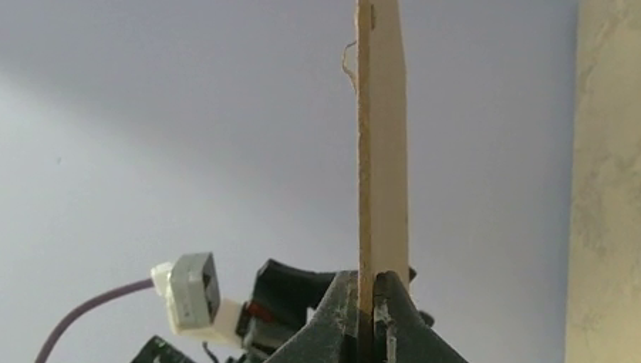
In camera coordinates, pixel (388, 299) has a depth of 12 cm.
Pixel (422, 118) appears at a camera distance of 85 cm.
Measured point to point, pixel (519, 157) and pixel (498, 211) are 8 cm apart.
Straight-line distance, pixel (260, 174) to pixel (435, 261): 26 cm.
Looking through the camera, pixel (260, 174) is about 85 cm away.
